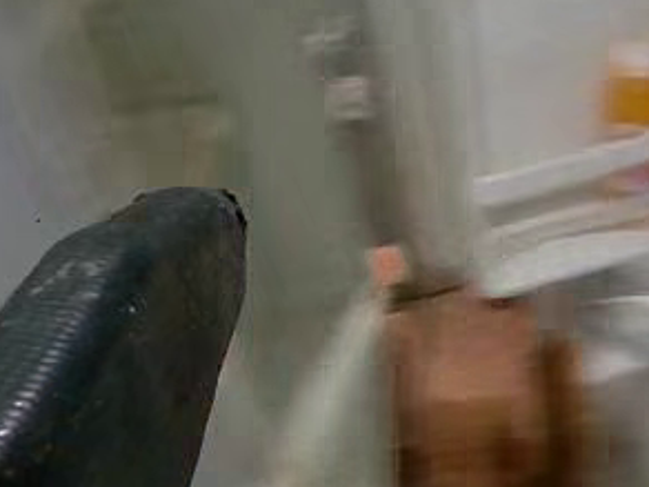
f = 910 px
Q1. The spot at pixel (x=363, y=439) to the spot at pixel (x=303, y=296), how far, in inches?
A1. 6.4 inches

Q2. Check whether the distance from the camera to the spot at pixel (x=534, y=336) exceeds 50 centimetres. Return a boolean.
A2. true

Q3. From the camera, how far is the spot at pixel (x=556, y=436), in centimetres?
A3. 94.9 centimetres

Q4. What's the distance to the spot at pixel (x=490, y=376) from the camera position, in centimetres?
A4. 85.3 centimetres

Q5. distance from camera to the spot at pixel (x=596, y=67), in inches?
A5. 29.5 inches

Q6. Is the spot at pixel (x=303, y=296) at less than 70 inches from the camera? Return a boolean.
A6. true

